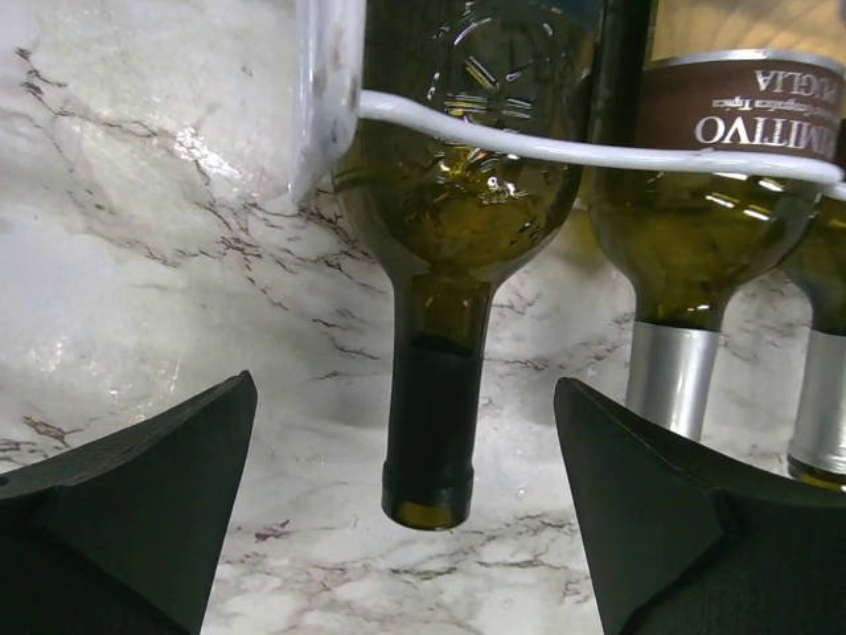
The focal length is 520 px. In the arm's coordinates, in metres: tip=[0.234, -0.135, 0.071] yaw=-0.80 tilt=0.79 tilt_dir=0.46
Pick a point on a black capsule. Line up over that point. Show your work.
Black capsule: at (435, 413)
Going straight down, the gripper lands at: (396, 382)
Gap right in the picture ≈ 0.010 m
Gap up in the picture ≈ -0.008 m
Picture right, in the arm's axes = (cos(yaw), sin(yaw)) = (cos(-0.80), sin(-0.80)) = (0.697, -0.717)
Picture up, in the arm's axes = (-sin(yaw), cos(yaw)) = (0.717, 0.697)
Move = gap right * picture right + gap up * picture up = 0.010 * (0.697, -0.717) + (-0.008) * (0.717, 0.697) = (0.001, -0.013) m
Target = tip + move = (0.234, -0.135) + (0.001, -0.013) = (0.235, -0.148) m
Distance to move = sqrt(0.001^2 + (-0.013)^2) = 0.013 m
Already lined up (within 0.02 m)? 0.013 < 0.02, so yes
